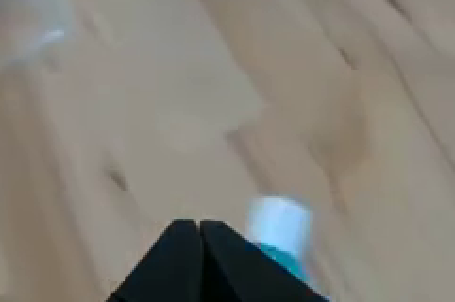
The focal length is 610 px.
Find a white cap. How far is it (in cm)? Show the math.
Location: (280, 216)
Edge pixels: (250, 213), (309, 234)
Size in the image = √((309 − 250)² + (234 − 213)²) = 63 px
True size ≈ 2.4 cm
Depth = focal length × true size / size in the image = 610 × 2.4 / 63 = 23.2 cm
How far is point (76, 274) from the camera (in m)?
0.249
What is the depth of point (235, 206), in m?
0.253
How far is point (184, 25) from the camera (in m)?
0.306
